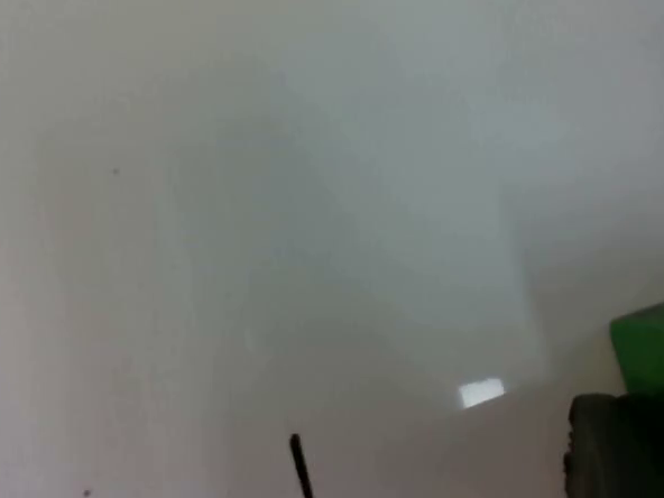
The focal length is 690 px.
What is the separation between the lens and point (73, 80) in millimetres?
130

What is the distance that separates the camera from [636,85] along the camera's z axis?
138mm

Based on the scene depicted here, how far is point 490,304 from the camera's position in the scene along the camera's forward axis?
129 mm

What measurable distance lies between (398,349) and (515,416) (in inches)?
0.95

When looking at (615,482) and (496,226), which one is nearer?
(615,482)

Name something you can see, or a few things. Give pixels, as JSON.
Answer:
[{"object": "green cube", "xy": [660, 349]}]

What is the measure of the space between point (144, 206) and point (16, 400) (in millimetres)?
40

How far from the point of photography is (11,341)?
0.123m

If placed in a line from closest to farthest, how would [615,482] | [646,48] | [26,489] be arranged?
[615,482]
[26,489]
[646,48]

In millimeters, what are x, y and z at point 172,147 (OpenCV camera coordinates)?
(-30, -19, 129)

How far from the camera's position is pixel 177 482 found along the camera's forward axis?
0.121m

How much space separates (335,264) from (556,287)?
1.65 inches

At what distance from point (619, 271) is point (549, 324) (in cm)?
1.7

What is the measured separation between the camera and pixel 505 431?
124mm

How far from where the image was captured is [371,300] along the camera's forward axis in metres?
0.129

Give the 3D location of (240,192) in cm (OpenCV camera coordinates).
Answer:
(-1.7, -1.1, 12.9)

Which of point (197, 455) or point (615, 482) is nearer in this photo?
point (615, 482)

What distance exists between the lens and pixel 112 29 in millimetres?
131
